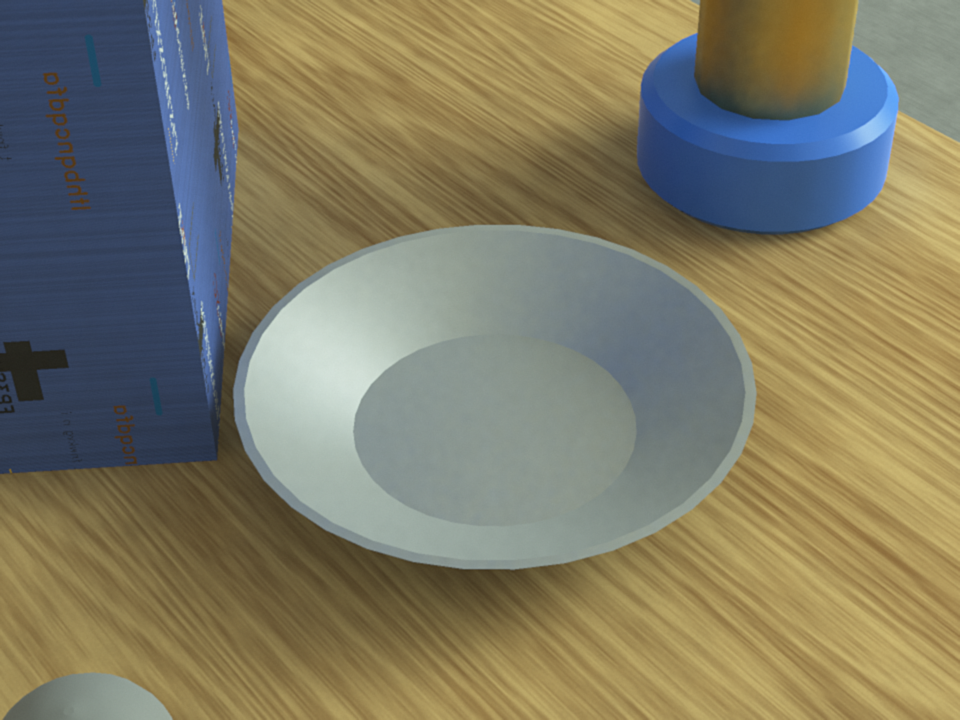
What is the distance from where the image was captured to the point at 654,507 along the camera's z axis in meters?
0.423

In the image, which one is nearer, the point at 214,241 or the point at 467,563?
the point at 467,563

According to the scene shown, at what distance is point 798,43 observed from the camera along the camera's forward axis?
0.512 meters

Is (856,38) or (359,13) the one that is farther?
(856,38)

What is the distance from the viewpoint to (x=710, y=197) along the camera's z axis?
0.535m

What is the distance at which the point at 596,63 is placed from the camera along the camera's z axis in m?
0.627

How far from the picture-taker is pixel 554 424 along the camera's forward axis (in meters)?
0.468

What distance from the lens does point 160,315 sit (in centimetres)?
42.9

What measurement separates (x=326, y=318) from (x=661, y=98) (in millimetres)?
139

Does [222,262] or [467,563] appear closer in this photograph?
[467,563]

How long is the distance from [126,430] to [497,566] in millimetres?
117

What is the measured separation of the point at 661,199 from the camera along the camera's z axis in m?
0.558

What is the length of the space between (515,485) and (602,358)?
58 mm

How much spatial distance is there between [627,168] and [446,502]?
6.92 inches

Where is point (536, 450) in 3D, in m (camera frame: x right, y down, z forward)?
(0.016, 0.025, 0.460)

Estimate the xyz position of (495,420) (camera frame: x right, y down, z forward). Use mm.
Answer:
(4, 17, 469)

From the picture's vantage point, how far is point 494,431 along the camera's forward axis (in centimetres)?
46.6
